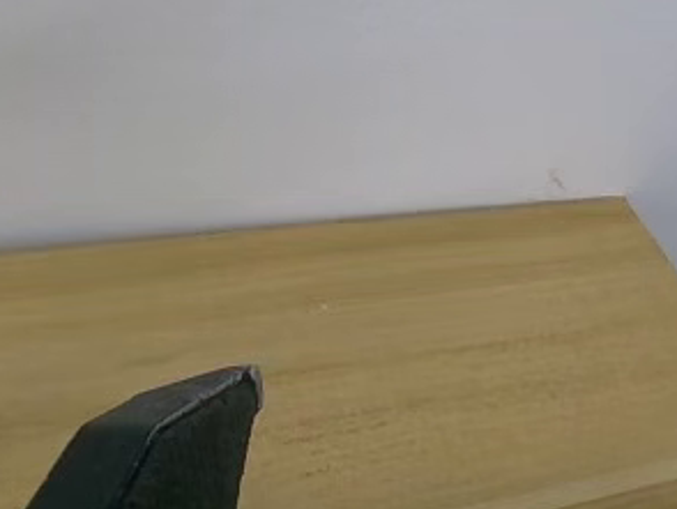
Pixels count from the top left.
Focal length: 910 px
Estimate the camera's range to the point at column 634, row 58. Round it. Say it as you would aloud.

Ten inches

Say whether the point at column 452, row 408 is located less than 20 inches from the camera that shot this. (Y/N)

Y

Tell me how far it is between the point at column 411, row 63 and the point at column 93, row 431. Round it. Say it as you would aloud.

Seven inches

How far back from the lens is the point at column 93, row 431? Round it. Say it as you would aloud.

Three inches

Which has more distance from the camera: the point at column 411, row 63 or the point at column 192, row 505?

The point at column 411, row 63

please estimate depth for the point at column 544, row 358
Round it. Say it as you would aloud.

Nine inches

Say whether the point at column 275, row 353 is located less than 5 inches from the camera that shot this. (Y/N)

N

